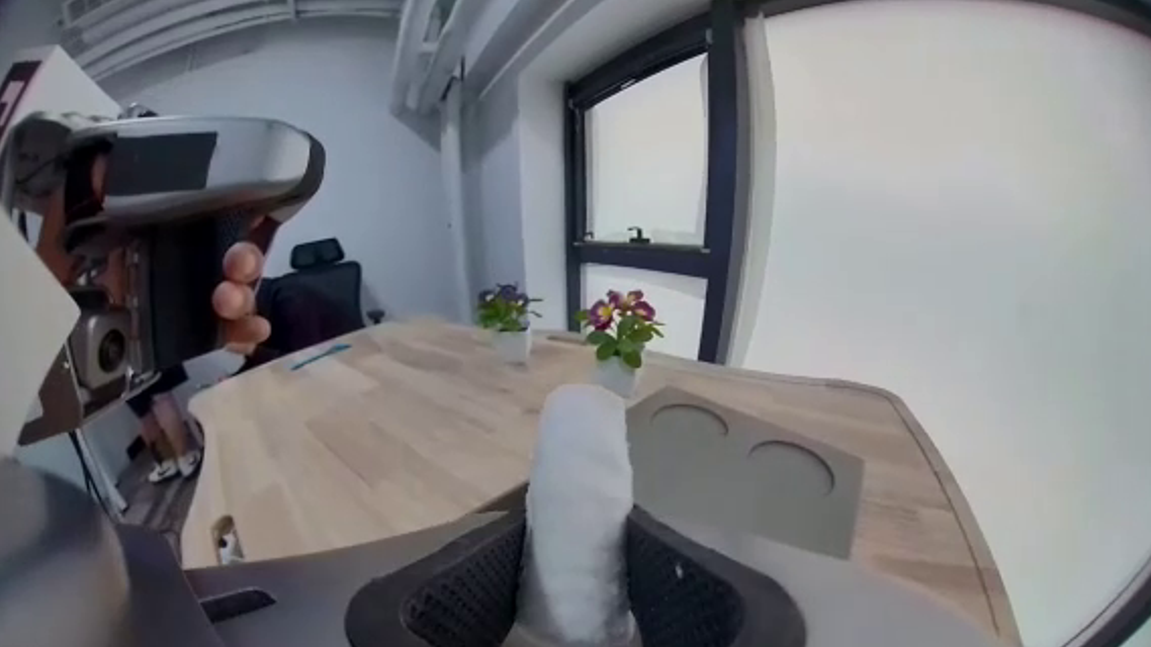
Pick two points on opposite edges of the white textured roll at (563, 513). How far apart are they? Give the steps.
True span ≈ 3.4 cm
Edges: (528, 513), (628, 513)
Span in the image = 628 - 528 = 100 px
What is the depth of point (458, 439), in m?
0.359
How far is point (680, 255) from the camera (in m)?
1.064
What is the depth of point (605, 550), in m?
0.091
